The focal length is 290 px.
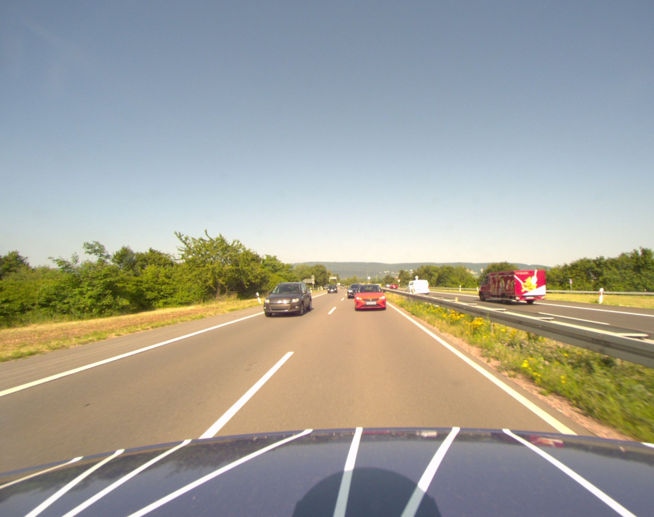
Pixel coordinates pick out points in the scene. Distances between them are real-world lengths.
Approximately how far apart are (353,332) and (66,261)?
28.8 m

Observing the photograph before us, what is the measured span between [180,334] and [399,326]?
7.96 meters

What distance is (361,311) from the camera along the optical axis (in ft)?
51.9

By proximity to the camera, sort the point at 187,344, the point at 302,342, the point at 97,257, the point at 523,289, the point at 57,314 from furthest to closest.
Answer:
1. the point at 97,257
2. the point at 57,314
3. the point at 523,289
4. the point at 187,344
5. the point at 302,342

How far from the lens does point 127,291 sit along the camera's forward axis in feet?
108

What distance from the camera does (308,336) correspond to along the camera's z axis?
9.08 m

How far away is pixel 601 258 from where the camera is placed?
49.3 meters

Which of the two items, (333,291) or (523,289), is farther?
(333,291)

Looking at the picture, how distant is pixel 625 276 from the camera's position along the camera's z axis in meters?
46.1

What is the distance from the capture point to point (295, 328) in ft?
35.3

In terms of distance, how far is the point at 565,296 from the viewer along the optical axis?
48.5 ft

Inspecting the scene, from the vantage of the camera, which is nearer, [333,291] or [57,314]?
[57,314]

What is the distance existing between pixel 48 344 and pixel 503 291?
23.3 meters

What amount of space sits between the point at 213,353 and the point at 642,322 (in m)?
15.8

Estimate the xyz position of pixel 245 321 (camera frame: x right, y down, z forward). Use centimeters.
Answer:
(-373, 297, 1372)

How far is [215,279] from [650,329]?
3412 cm

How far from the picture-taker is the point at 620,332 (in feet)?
27.2

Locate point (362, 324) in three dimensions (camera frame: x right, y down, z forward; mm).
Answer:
(1474, 2634, 11131)

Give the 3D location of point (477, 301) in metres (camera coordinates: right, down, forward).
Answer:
(13.04, 3.65, 22.99)

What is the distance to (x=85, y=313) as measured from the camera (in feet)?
88.1

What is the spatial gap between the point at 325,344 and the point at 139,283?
33.7 m

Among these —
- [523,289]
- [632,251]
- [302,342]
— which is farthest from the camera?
[632,251]

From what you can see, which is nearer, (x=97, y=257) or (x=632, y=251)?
(x=97, y=257)
